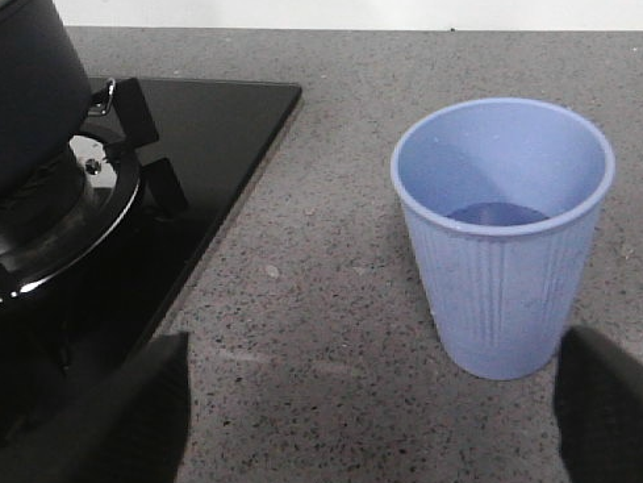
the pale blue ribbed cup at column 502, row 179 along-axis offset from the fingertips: 7 inches.
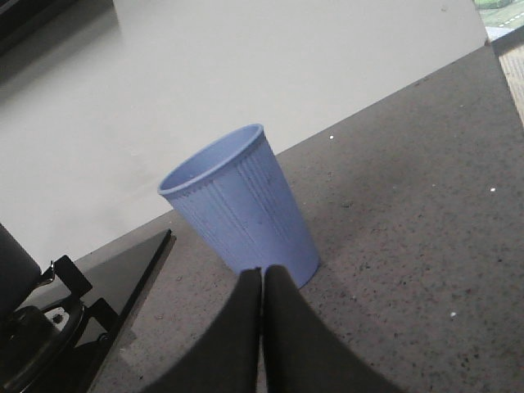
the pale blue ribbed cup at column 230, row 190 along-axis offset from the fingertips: 5 inches.
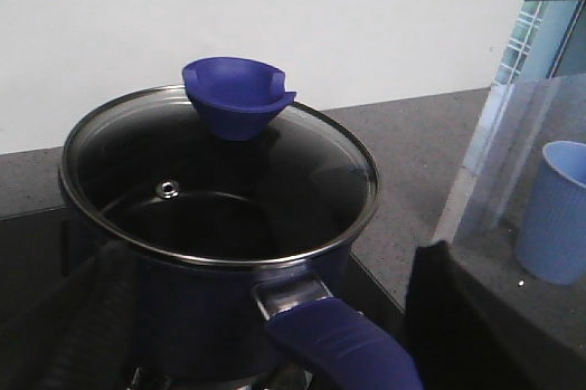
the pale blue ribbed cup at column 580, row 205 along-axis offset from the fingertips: 11 inches.
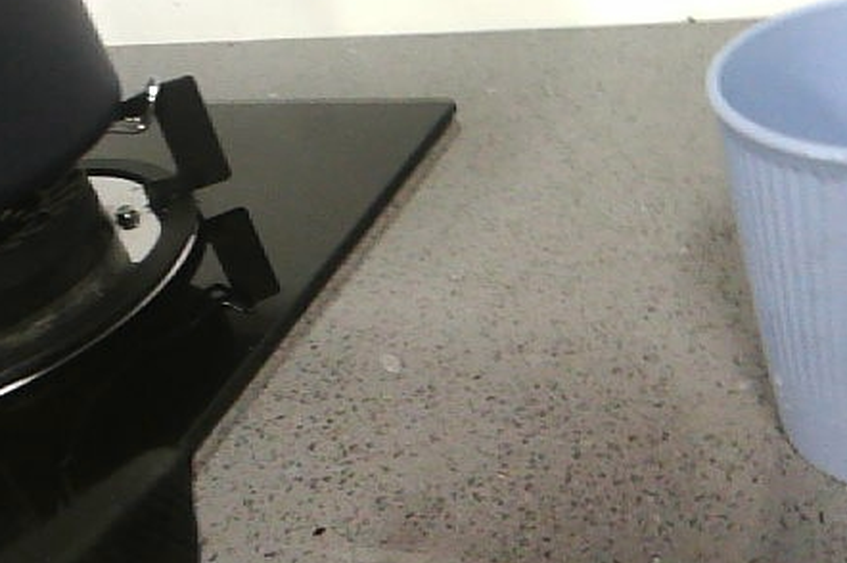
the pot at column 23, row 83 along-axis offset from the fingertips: 8 inches.
